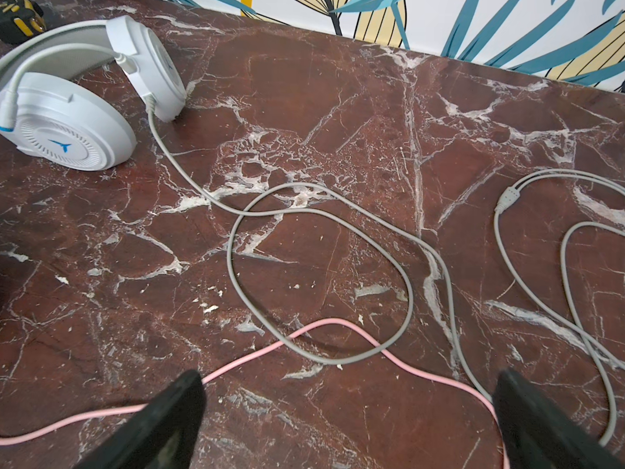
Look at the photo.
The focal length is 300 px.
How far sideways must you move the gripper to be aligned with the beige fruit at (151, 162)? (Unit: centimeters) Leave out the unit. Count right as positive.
not in view
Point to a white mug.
not visible
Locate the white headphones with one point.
(71, 130)
